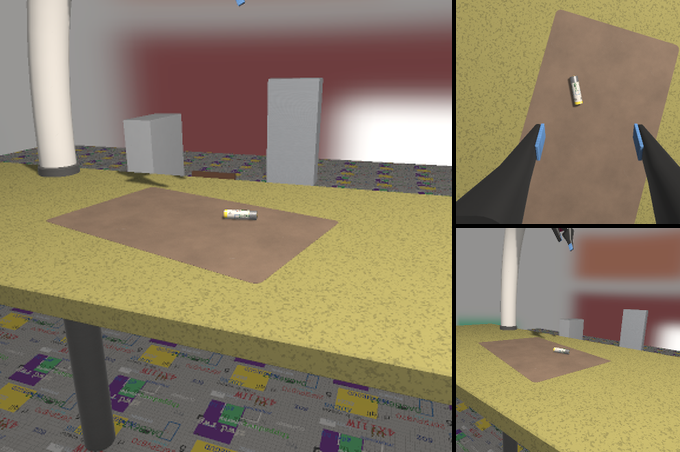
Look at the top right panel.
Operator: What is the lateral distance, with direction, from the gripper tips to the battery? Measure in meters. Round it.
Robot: 0.02 meters to the left, roughly.
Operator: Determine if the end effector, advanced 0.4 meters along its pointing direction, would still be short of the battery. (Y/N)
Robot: N.
